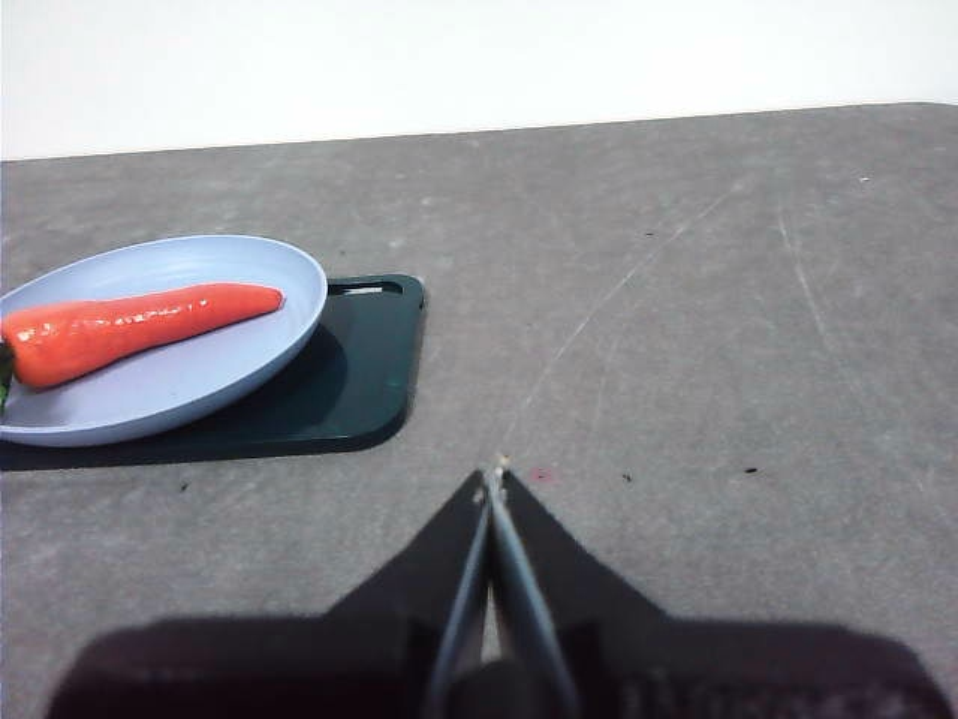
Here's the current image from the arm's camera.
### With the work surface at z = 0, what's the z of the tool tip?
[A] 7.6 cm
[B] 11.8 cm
B

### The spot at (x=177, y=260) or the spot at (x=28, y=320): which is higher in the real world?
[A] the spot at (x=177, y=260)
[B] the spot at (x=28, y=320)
B

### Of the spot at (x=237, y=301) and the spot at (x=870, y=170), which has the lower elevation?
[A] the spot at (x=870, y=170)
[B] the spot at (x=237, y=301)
A

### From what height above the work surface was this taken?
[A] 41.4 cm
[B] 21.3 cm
B

